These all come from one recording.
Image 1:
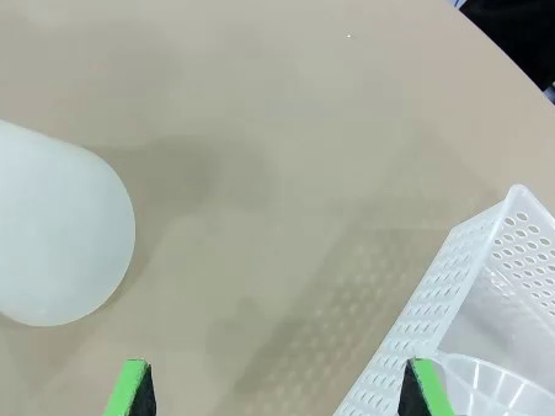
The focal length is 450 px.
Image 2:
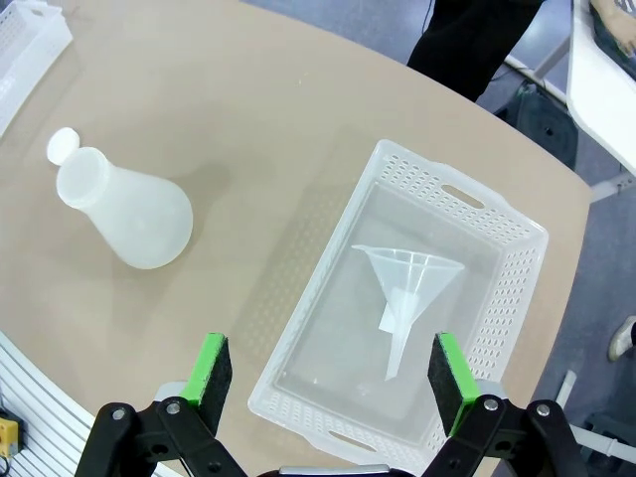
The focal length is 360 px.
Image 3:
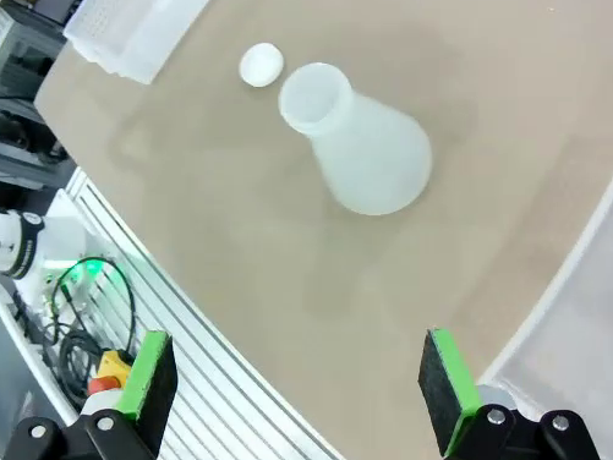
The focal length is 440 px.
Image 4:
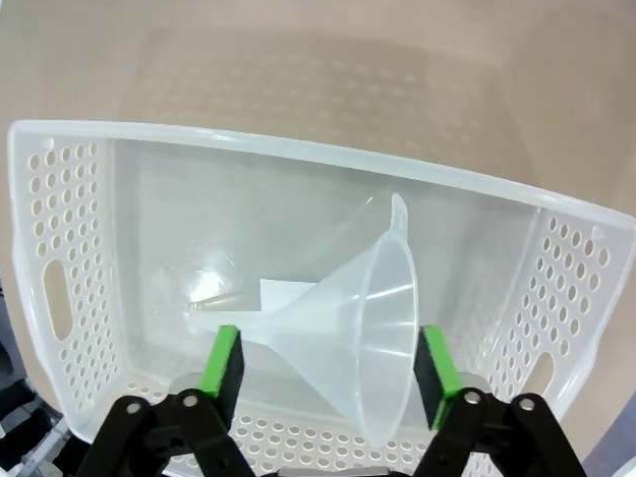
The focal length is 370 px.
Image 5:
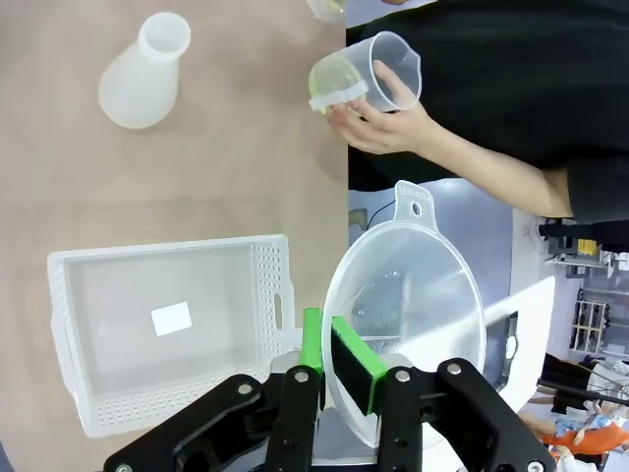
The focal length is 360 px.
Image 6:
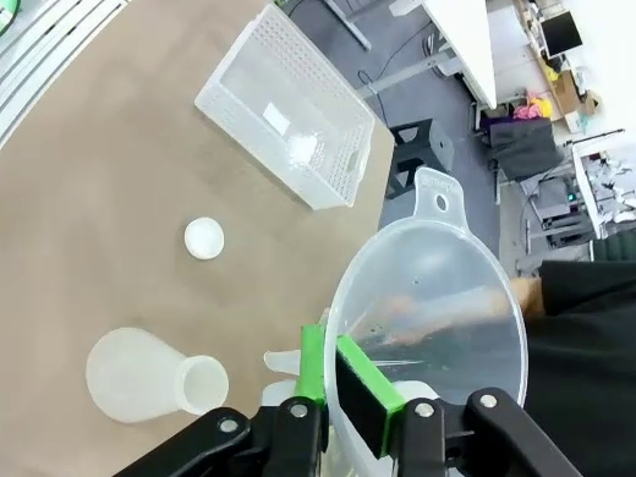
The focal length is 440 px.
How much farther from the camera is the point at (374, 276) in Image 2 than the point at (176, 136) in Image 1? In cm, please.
12.1
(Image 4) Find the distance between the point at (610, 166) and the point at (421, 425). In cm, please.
22.0
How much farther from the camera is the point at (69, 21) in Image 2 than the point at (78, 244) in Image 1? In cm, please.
26.5
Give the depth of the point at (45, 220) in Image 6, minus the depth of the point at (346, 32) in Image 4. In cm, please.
24.3
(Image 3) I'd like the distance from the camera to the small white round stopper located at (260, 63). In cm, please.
50.0
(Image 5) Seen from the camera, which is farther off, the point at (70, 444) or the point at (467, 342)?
point at (70, 444)
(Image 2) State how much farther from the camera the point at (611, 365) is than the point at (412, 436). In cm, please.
87.5
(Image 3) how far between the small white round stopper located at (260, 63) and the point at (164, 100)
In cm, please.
15.8
